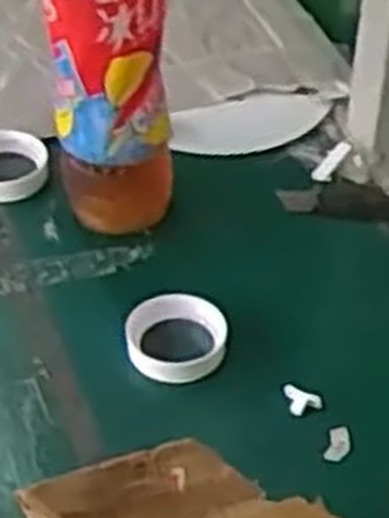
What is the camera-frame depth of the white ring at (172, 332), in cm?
60.2
